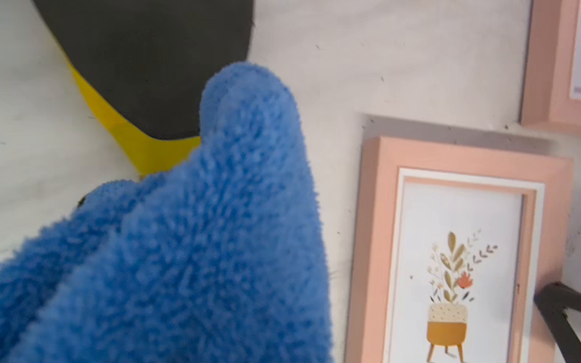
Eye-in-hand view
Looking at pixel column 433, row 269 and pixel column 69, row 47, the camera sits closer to pixel column 69, row 47.
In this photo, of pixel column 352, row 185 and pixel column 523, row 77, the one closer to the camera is pixel column 352, row 185.
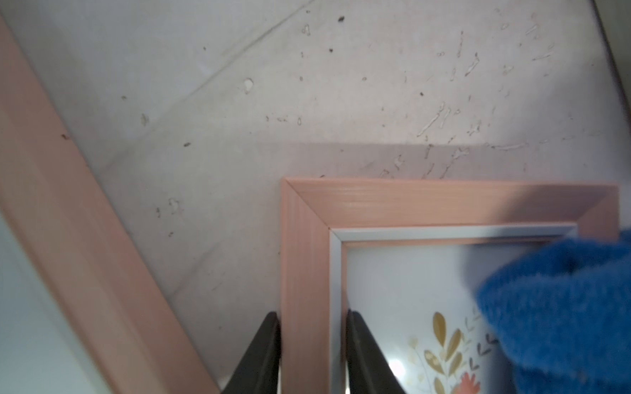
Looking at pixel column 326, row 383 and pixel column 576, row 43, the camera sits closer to pixel column 326, row 383.
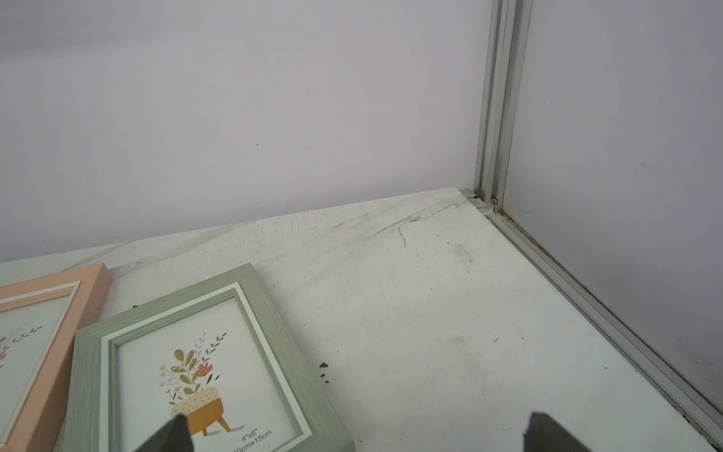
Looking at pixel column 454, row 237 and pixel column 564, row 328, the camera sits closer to pixel column 564, row 328.
